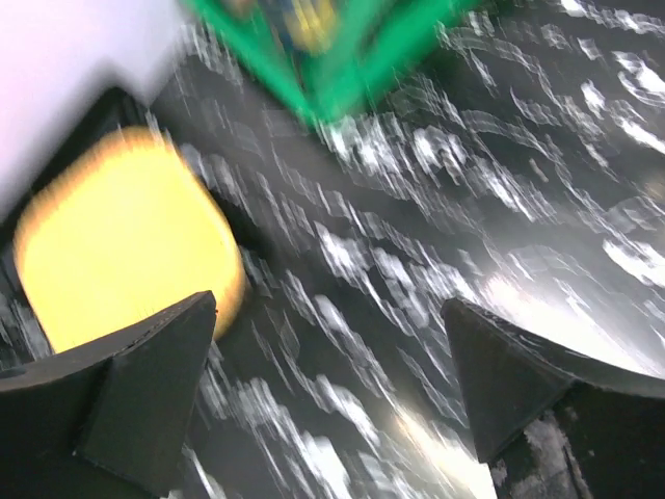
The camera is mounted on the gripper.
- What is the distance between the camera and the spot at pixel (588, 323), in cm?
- 33 centimeters
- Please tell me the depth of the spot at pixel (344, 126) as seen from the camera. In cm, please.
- 41 centimeters
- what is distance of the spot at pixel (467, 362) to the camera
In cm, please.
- 13 centimeters
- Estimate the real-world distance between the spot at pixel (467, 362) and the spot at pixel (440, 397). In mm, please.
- 241 millimeters
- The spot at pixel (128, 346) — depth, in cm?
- 9 centimeters
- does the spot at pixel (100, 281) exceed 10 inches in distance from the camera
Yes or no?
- yes
